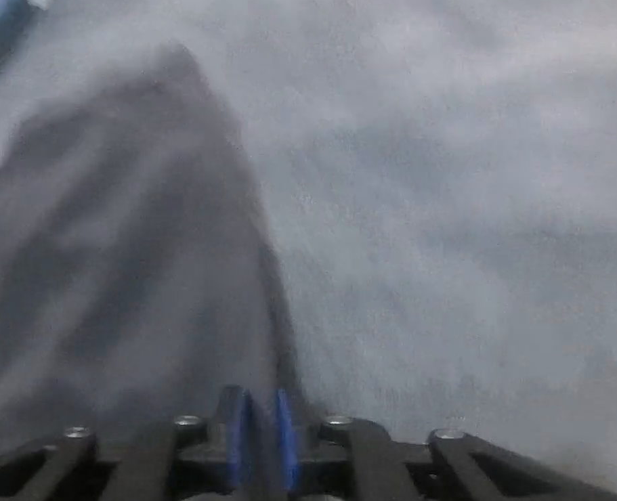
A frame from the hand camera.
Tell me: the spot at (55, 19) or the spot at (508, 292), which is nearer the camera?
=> The spot at (508, 292) is closer.
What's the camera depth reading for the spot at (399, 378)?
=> Maybe 18.3 centimeters.
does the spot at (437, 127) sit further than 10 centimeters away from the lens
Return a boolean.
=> true
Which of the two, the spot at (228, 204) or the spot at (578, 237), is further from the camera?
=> That would be the spot at (228, 204).
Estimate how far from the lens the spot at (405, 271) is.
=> Maybe 20.3 centimeters.
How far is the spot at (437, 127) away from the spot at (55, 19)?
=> 43.0 centimeters or so.
